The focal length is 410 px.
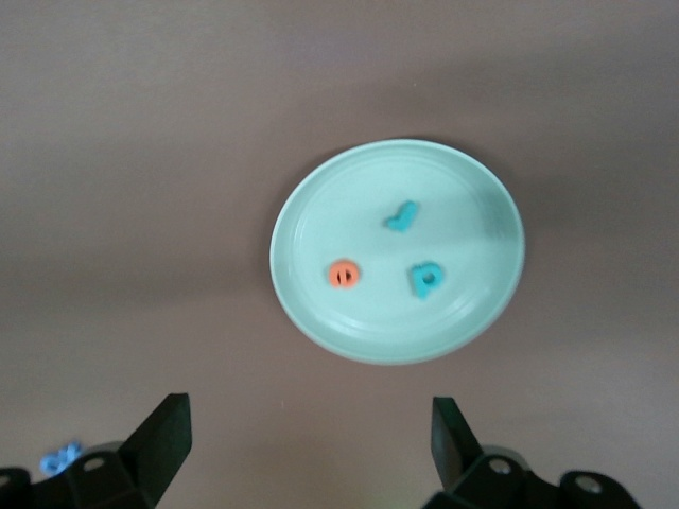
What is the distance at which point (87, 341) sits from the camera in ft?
1.31

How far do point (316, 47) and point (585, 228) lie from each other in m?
0.25

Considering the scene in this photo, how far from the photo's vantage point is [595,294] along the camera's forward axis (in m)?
0.36

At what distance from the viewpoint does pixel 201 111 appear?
298 mm

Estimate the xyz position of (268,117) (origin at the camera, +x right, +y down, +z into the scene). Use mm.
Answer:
(-53, -101, 298)

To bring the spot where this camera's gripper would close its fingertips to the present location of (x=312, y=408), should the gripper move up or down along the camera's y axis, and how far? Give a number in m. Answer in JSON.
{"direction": "down", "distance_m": 0.103}

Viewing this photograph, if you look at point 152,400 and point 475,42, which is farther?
point 152,400

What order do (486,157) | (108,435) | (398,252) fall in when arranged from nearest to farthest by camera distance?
(486,157) < (398,252) < (108,435)

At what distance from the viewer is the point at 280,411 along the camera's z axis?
1.441 feet

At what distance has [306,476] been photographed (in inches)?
19.26

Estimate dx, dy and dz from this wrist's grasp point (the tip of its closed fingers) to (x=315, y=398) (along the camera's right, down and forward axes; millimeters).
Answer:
(-17, 89, 265)

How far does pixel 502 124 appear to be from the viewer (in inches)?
11.71

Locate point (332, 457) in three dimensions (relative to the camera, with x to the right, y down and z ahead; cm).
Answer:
(-1.1, 23.3, 47.2)

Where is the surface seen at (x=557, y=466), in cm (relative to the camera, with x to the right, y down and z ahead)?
(24.8, 24.2, 46.7)

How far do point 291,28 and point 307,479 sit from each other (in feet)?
1.56

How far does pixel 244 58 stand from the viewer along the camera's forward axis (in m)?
0.28

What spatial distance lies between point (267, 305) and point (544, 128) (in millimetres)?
268

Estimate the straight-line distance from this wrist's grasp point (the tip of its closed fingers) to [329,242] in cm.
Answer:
18.8

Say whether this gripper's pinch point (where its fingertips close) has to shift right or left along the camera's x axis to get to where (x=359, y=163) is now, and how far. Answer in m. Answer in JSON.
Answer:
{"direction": "right", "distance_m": 0.023}

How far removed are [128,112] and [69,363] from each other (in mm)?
272

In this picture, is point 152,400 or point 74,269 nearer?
point 74,269

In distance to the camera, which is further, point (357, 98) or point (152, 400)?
point (152, 400)

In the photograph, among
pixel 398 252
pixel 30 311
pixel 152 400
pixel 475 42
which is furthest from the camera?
pixel 152 400

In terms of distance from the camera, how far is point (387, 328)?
0.37 m

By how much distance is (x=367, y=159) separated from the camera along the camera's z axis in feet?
0.98

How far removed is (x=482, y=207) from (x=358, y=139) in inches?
4.29

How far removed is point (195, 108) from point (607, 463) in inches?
22.04
